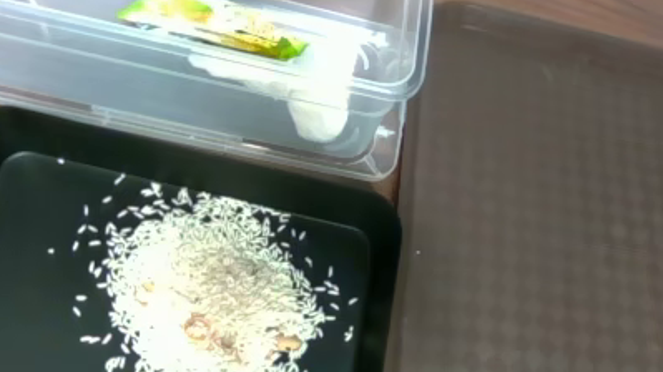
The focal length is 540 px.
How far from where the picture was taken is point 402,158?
40.0 centimetres

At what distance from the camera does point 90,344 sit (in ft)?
1.01

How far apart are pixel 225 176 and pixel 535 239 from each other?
0.23m

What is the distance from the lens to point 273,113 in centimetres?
35.2

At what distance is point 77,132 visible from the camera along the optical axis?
342mm

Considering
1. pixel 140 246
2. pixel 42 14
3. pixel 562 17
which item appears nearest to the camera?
pixel 42 14

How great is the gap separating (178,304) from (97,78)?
0.15 m

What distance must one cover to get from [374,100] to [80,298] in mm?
211

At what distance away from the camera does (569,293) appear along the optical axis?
374mm

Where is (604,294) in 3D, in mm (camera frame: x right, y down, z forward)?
(194, 78, 378)

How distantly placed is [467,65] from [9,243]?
358 mm

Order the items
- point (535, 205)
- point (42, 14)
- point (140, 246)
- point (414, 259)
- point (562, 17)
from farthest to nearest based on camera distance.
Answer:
point (562, 17)
point (535, 205)
point (414, 259)
point (140, 246)
point (42, 14)

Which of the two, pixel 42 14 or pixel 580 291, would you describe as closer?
pixel 42 14

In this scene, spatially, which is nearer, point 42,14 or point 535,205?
point 42,14

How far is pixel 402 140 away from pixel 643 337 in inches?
8.67

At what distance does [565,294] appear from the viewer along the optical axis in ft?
1.23

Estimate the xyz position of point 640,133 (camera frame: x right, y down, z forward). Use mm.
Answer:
(256, -43, 448)

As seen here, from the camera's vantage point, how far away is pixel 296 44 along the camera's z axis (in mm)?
381

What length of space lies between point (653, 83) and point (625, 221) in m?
0.15

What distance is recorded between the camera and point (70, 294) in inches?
12.55

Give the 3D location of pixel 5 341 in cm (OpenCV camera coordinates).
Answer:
(-18.7, 8.9, 30.2)

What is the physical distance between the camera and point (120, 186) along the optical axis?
1.162ft

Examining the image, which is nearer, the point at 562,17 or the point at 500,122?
the point at 500,122
